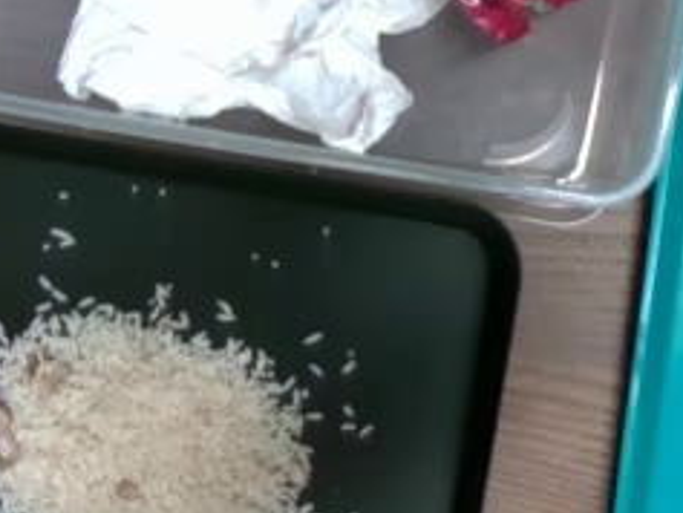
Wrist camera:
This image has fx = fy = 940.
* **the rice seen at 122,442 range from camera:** 39.4 cm
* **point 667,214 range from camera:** 35.9 cm
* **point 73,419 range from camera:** 39.6 cm
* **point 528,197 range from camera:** 30.9 cm
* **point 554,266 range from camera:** 37.3 cm
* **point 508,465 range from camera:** 37.8 cm
